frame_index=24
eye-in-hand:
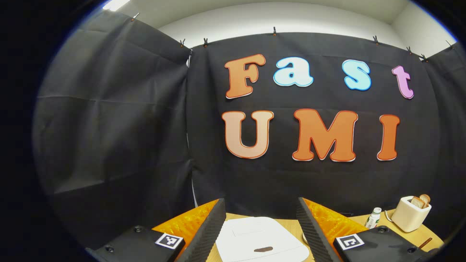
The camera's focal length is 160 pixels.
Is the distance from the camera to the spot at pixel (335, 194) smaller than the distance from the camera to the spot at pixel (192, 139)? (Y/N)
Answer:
Y
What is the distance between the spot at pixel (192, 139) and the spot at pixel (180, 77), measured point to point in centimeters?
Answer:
53.0 centimeters
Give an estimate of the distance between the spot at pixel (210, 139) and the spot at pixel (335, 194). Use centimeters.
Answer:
88.1 centimeters
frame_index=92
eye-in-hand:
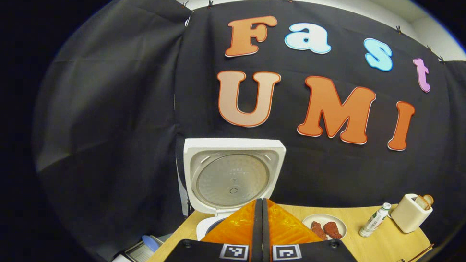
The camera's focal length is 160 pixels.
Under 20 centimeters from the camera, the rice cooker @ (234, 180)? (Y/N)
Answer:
N
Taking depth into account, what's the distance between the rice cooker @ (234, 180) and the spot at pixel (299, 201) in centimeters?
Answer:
57.3 centimeters
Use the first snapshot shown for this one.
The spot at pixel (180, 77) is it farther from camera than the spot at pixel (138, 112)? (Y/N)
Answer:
Y
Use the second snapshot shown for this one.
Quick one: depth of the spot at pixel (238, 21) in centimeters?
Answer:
71.3 centimeters
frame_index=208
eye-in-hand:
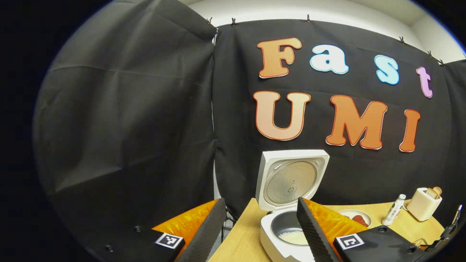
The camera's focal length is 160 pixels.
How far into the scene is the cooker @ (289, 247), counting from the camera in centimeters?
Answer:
26.6 centimeters
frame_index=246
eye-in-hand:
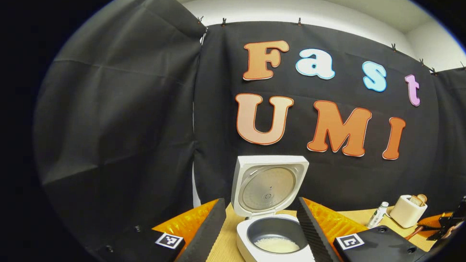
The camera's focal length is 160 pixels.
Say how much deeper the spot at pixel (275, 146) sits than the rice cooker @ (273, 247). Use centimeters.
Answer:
46.6 centimeters
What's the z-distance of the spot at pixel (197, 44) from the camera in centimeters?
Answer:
91.7 centimeters
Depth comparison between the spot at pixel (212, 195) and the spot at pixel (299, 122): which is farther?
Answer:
the spot at pixel (212, 195)
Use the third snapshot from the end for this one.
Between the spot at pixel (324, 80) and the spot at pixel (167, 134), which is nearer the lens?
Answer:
the spot at pixel (324, 80)
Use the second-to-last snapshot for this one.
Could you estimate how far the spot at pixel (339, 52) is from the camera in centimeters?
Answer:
64.5 centimeters
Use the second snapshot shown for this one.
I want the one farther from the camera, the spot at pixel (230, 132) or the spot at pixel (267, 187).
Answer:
the spot at pixel (230, 132)
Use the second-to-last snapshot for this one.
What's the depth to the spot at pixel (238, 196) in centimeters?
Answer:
101.7 centimeters
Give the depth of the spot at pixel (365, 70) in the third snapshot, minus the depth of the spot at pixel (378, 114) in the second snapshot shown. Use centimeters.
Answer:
9.9 centimeters
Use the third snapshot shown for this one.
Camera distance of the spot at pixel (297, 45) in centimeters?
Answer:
76.5 centimeters
